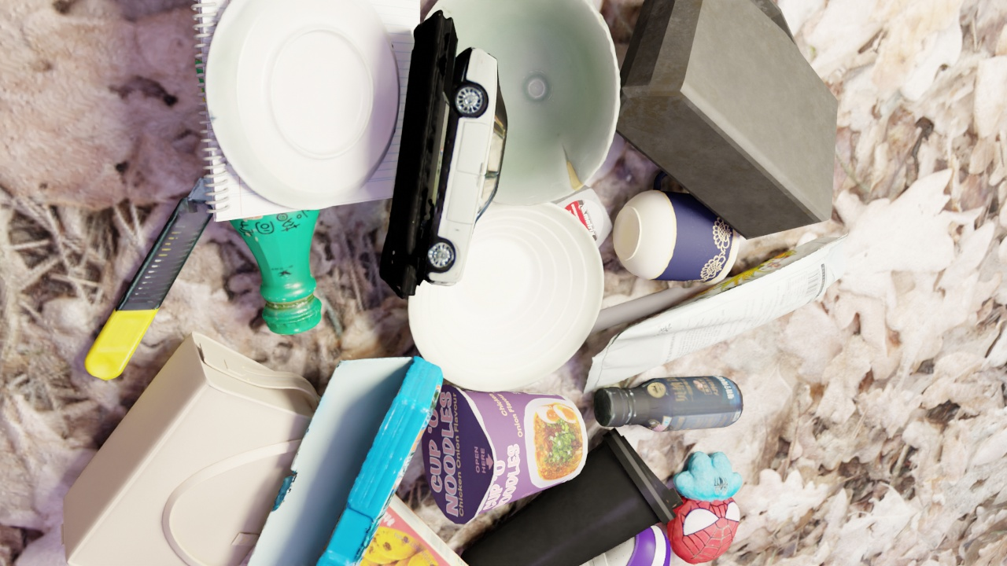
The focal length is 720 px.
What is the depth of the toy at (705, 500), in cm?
82.8
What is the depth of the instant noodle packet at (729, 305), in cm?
71.0
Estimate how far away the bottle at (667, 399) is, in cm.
75.1
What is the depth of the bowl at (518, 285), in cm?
63.1
